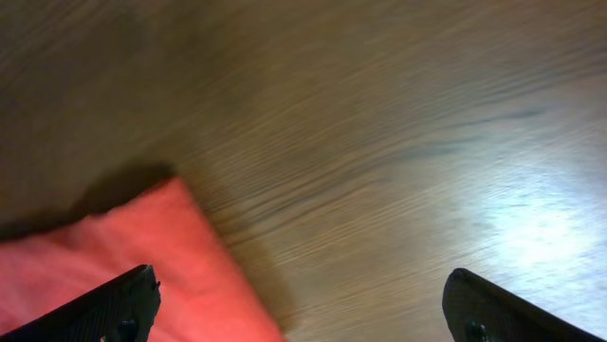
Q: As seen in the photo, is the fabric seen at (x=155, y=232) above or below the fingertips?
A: above
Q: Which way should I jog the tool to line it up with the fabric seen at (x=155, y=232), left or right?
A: left
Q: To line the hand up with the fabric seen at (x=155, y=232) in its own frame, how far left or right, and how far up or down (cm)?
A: left: 11 centimeters, then down: 7 centimeters
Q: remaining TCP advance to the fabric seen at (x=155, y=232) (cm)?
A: 11 centimeters
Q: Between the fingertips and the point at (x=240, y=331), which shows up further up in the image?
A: the fingertips
